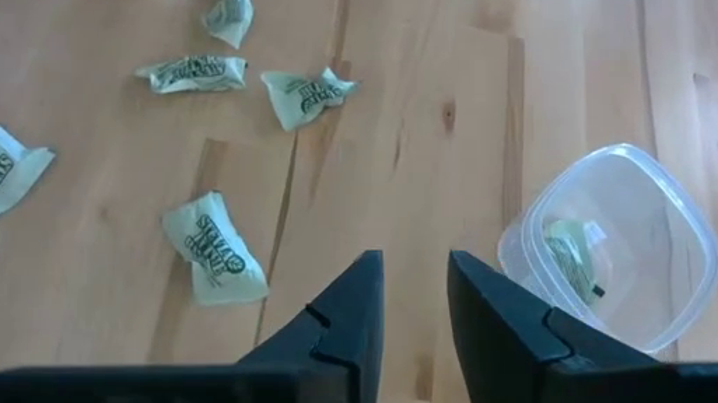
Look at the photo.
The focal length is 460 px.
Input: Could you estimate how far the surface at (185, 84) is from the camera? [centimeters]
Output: approx. 23.1 centimetres
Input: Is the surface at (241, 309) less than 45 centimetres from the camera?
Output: yes
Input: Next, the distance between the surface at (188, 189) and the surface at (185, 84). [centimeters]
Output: approx. 5.4 centimetres
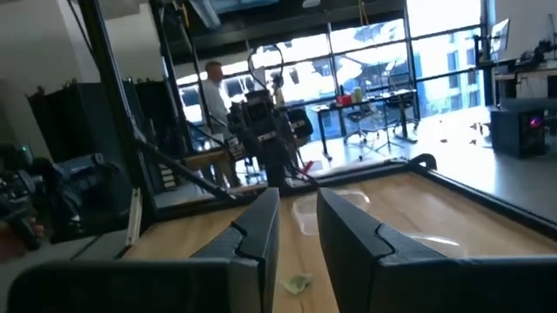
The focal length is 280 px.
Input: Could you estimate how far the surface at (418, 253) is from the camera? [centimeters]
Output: approx. 6.2 centimetres
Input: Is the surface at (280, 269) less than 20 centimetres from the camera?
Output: no
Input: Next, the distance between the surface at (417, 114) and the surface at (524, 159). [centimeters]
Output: approx. 185.3 centimetres
